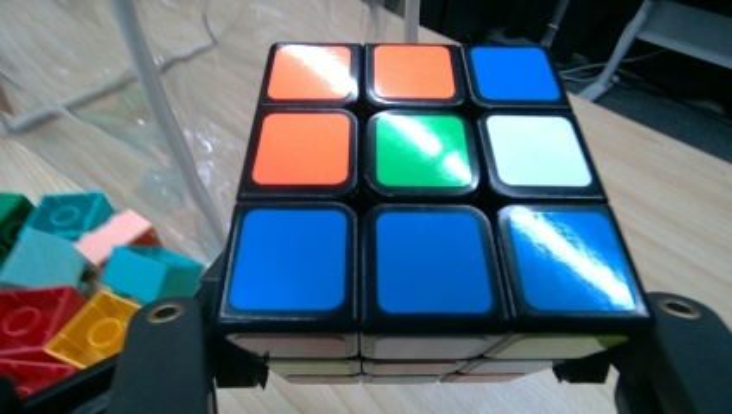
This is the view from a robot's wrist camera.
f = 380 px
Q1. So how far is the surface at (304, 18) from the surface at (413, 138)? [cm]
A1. 45.1

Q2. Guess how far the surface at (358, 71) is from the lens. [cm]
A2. 8.7

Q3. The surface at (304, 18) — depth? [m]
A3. 0.462

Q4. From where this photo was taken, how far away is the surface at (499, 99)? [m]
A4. 0.083

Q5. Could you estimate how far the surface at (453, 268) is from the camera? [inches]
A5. 2.5

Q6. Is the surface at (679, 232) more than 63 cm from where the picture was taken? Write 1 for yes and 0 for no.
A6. 0

